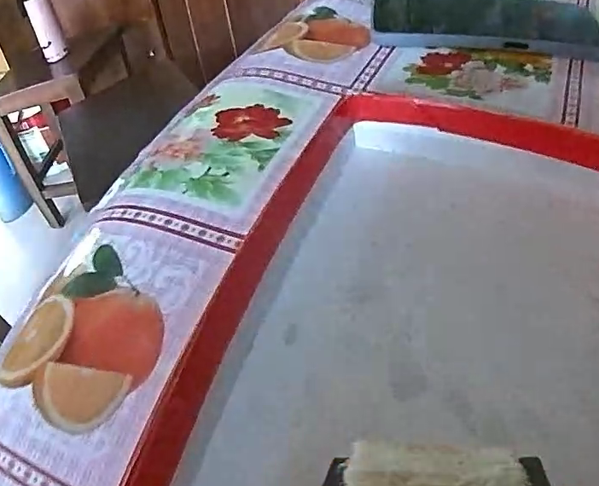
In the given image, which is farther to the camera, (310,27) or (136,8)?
(136,8)

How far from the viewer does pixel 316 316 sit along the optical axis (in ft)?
0.64

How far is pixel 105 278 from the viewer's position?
0.717 ft

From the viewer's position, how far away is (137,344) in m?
0.20

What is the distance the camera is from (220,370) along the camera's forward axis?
17.4 centimetres

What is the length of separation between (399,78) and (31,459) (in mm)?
270

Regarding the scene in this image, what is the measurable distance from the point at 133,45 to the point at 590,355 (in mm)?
1409

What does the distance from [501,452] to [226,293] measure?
0.11 metres

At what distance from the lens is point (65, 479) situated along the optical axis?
0.16 m

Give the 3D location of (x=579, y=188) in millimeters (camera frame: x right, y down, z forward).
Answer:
(124, -29, 213)

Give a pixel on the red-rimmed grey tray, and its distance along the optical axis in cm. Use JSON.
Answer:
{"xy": [305, 193], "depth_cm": 21.8}

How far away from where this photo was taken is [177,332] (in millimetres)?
197

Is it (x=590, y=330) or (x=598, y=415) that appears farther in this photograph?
(x=590, y=330)

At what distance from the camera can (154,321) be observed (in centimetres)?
20.2

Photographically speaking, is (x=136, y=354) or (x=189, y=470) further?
(x=136, y=354)

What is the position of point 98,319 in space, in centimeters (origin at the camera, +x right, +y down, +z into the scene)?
(-8.4, 2.8, 20.5)

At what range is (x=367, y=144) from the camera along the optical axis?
0.25 metres
